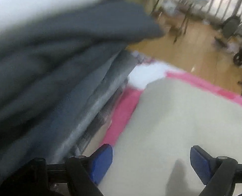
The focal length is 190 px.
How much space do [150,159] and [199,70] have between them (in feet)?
4.32

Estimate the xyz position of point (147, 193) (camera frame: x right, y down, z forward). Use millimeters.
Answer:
(20, 78, 138)

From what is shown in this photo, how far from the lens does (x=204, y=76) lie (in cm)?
127.5

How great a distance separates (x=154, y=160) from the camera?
16.2cm

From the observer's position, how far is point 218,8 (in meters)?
2.05

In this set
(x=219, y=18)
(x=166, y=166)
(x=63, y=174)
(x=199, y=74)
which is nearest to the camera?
(x=63, y=174)

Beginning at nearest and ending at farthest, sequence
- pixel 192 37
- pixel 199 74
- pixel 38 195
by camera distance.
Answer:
pixel 38 195, pixel 199 74, pixel 192 37

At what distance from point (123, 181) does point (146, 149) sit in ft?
0.13

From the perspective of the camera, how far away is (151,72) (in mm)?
340

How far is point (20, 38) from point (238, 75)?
169.1 centimetres

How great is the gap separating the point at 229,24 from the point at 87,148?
1.75 m

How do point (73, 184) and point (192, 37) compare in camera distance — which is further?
point (192, 37)

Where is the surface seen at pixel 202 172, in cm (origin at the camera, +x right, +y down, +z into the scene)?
(4.9, 4.7, 10.1)

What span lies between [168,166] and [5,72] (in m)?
0.15

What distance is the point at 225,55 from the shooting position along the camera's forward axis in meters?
1.60

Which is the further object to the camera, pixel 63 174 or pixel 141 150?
pixel 141 150

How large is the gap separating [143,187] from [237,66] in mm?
1750

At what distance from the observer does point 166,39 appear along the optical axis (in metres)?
1.59

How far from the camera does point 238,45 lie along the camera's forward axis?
4.867 feet

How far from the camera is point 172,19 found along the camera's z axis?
195.2 cm

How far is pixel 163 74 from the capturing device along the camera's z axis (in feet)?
1.12

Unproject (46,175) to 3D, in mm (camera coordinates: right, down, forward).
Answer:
(-37, 36, 79)

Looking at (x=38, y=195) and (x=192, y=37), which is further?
(x=192, y=37)
